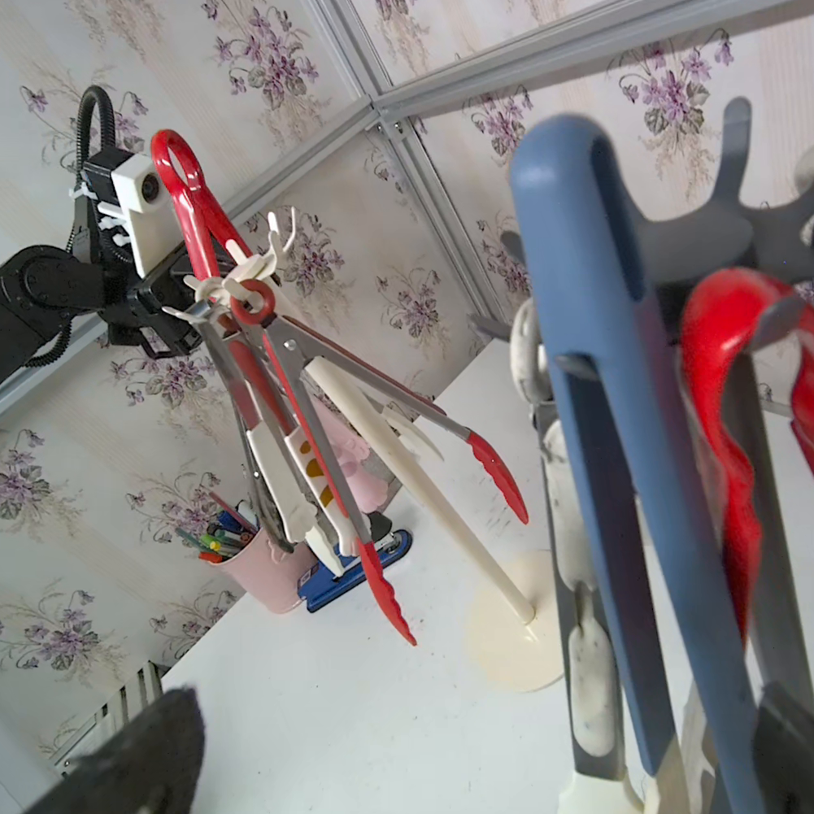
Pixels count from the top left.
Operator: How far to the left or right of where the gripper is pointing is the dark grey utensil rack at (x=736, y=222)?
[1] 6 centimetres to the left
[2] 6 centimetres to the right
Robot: 2
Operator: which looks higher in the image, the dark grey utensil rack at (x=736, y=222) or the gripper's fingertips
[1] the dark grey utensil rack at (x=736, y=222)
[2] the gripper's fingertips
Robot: 1
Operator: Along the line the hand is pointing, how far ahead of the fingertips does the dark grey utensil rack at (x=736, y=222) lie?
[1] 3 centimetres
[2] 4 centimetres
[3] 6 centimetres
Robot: 3
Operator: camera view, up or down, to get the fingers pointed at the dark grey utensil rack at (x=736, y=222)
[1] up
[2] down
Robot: 1
